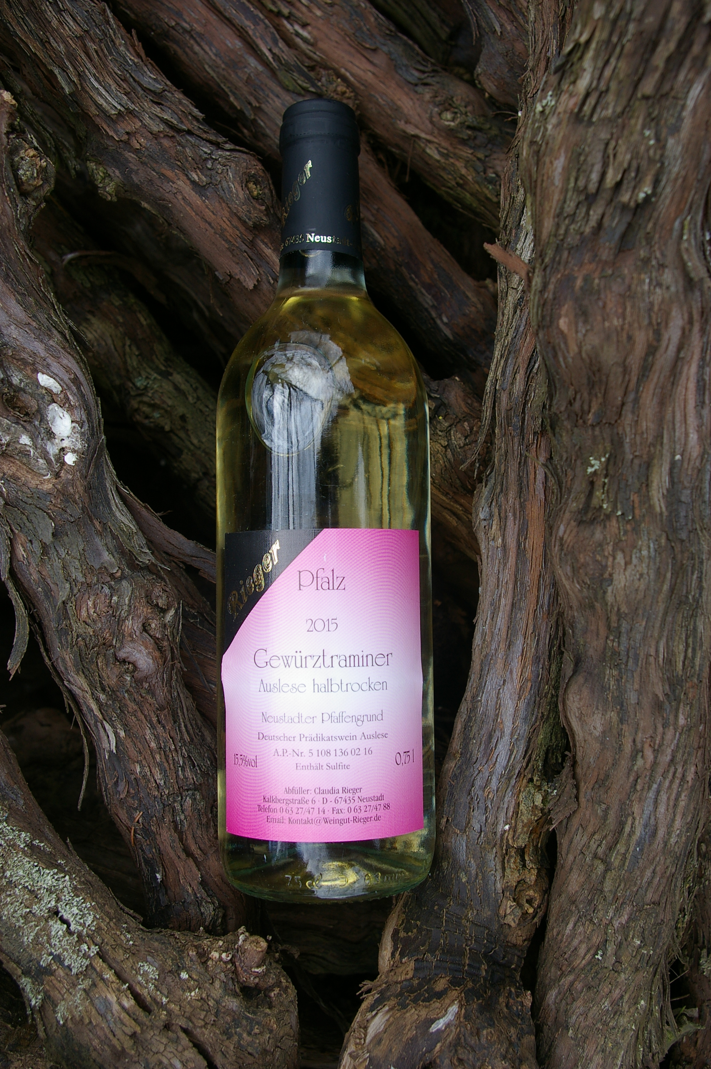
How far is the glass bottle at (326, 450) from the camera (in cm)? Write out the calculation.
Opposite edges: (326, 99), (326, 901)
Physical span ~ 29.1 cm
Span in pixels = 901 - 99 = 802 px
Focal length ~ 1070 px
Distance from the camera = focal length * physical span / span in pixels = 1070 * 29.1 / 802 = 38.8 cm
